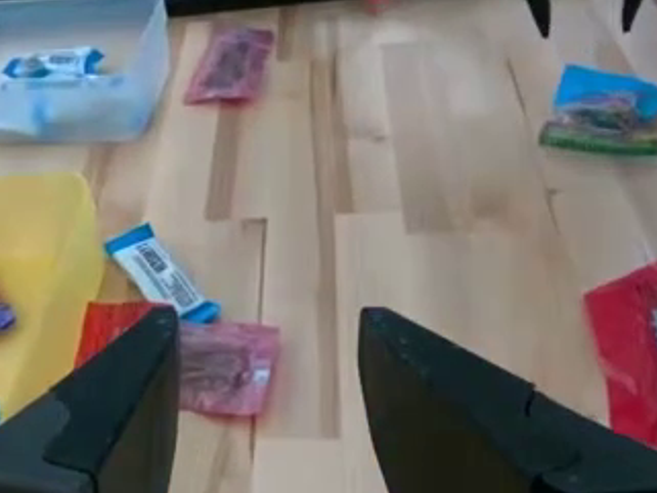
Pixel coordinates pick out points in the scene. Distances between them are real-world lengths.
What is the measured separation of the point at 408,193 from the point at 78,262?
216 mm

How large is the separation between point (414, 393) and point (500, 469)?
0.020 metres

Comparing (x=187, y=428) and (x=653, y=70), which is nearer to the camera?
(x=187, y=428)

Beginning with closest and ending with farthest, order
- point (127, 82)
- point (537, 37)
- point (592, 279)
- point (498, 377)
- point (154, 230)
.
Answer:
point (498, 377), point (592, 279), point (154, 230), point (127, 82), point (537, 37)

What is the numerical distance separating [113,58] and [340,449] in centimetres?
40.5

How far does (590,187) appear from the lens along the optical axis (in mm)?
447

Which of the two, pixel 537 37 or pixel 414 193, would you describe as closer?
pixel 414 193

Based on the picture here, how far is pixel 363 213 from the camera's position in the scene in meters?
0.439

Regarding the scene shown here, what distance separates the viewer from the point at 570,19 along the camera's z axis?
22.68 inches

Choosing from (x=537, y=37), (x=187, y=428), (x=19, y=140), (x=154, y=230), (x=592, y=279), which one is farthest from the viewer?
(x=537, y=37)

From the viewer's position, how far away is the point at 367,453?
0.333 metres

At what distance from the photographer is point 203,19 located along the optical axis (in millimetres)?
614

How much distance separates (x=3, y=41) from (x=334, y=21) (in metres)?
0.304

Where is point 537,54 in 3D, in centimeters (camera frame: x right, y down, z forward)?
(15.9, -15.1, 54.5)

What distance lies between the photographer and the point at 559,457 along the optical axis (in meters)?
0.066

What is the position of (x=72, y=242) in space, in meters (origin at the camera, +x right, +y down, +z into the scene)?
(-0.143, -0.002, 0.355)

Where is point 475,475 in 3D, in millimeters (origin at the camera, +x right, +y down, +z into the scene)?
(15, 24, 73)

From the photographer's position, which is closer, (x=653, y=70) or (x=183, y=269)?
(x=183, y=269)

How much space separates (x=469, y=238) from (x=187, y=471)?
0.705 ft

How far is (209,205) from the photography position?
1.475 feet

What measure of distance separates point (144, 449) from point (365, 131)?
43.4 cm

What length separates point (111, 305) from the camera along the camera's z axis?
376mm

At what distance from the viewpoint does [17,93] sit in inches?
18.66
